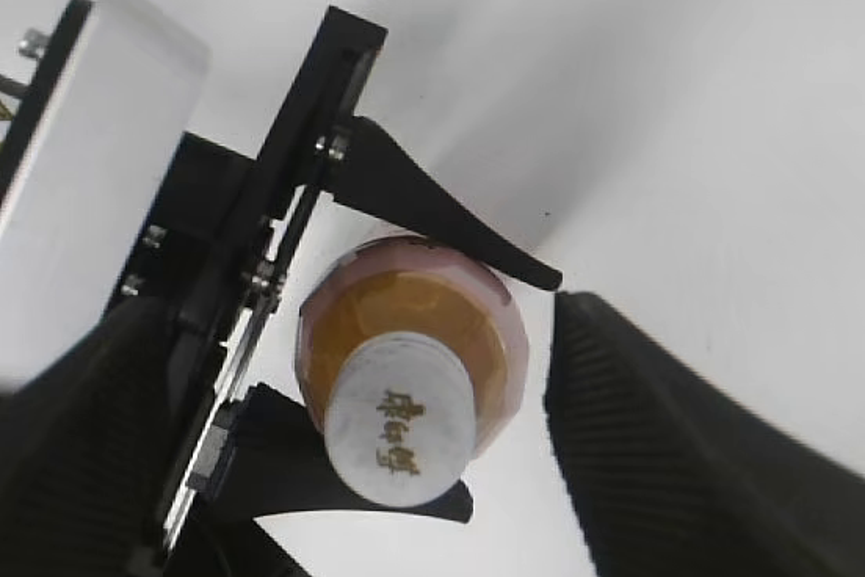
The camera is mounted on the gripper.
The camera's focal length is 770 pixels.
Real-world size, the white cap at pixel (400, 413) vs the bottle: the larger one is the bottle.
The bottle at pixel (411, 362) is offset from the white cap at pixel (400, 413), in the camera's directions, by 0.1 inches to the right, 0.3 inches up and 0.1 inches forward.
